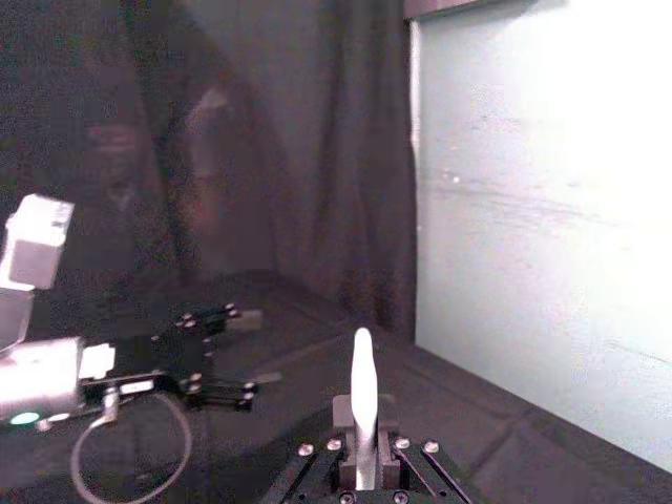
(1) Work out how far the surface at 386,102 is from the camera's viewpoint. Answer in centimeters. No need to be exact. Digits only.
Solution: 82
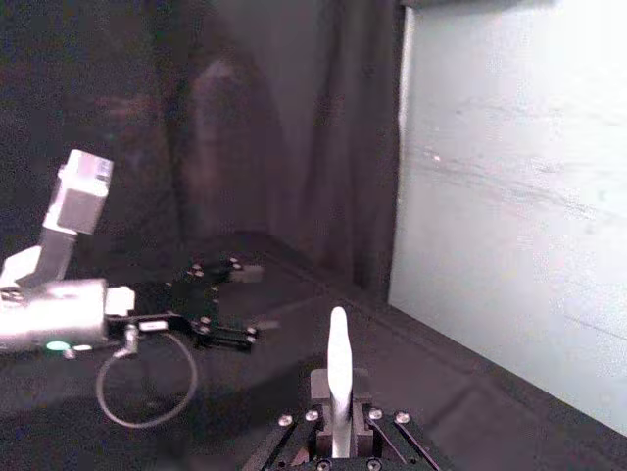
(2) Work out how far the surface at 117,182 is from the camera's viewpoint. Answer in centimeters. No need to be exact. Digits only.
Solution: 73
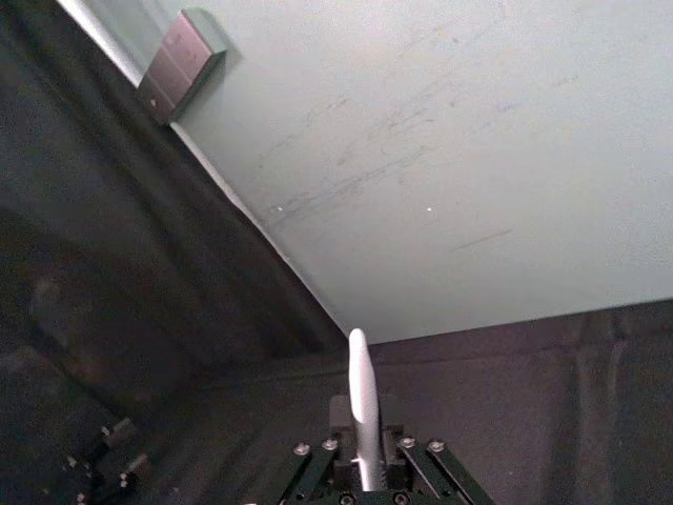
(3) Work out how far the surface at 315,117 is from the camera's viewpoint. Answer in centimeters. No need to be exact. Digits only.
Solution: 75
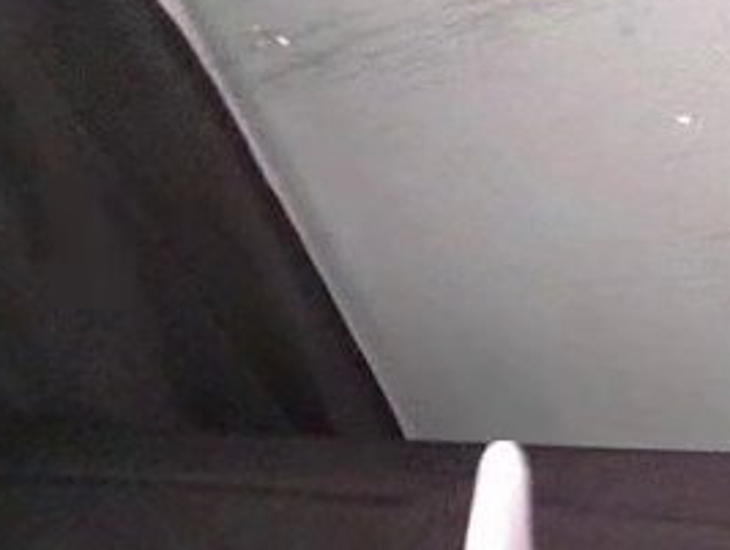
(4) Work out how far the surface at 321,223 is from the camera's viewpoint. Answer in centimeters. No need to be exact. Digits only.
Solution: 101
